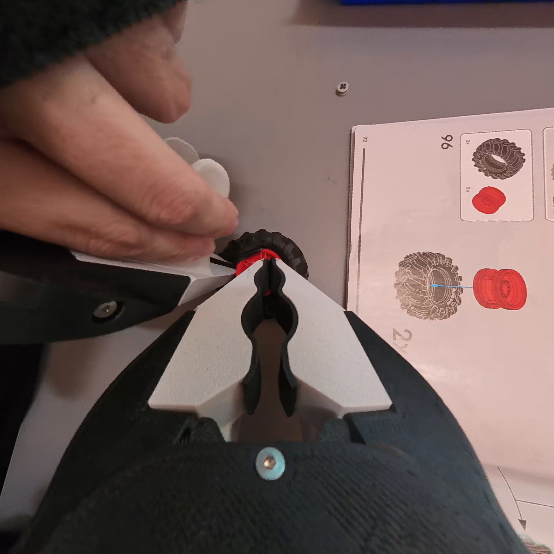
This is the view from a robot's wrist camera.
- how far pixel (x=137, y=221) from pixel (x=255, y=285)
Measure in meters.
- About 0.052 m apart.
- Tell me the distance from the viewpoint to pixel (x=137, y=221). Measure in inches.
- It's roughly 2.8 in from the lens.
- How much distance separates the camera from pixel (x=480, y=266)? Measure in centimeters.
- Pixel (x=480, y=266) sits about 14.5 cm away.
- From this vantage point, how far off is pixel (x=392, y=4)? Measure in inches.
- About 7.3 in from the camera.
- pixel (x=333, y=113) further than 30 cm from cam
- No
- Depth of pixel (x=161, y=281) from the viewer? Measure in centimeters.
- It's roughly 8.9 cm from the lens.
